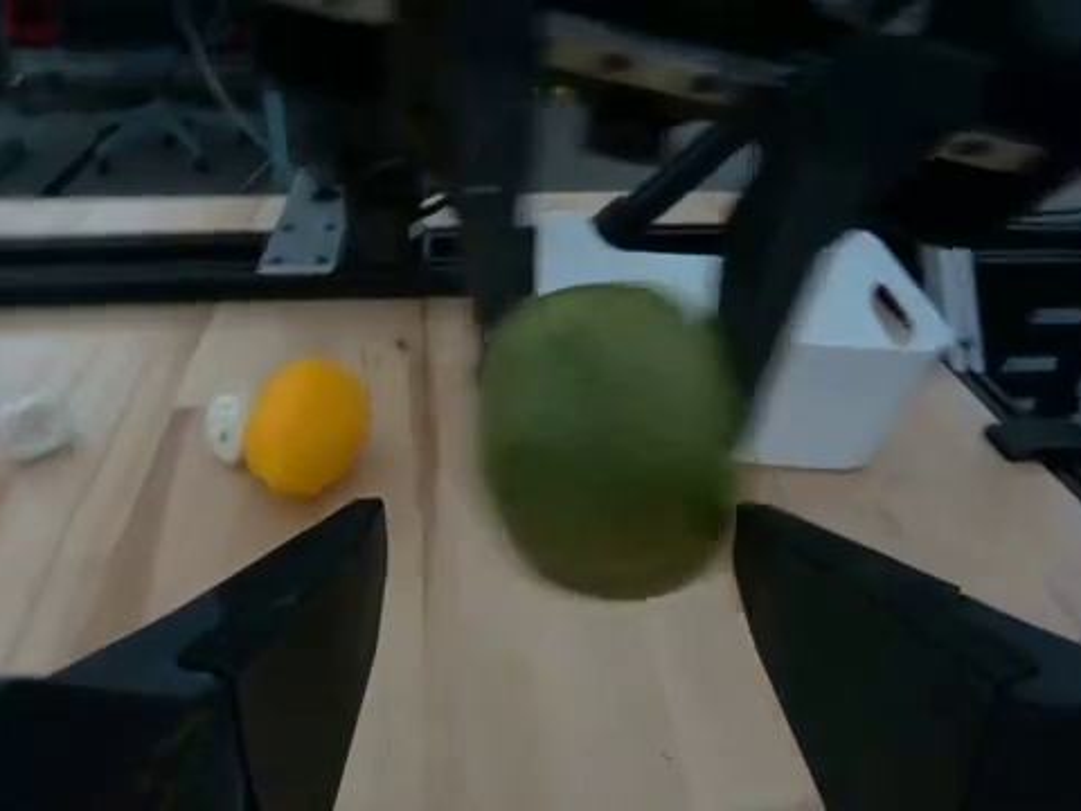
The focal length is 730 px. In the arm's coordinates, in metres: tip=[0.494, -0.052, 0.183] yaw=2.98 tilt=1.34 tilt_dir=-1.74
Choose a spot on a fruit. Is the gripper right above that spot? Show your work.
Fruit: pixel (613, 440)
Spot straight below the gripper: (575, 539)
Error right in the image ≈ 0.004 m
Error up in the image ≈ -0.002 m
Image right, in the arm's axes = (cos(yaw), sin(yaw)) = (cos(2.98), sin(2.98)) = (-0.987, 0.161)
Image up, in the arm's axes = (-sin(yaw), cos(yaw)) = (-0.161, -0.987)
Move = error right * image right + error up * image up = 0.004 * (-0.987, 0.161) + (-0.002) * (-0.161, -0.987) = (-0.004, 0.003) m
New position = tip + move = (0.494, -0.052) + (-0.004, 0.003) = (0.490, -0.049) m
Length of the move = sqrt((-0.004)^2 + 0.003^2) = 0.005 m
Lined up (within 0.02 m)? 0.005 < 0.02, so yes
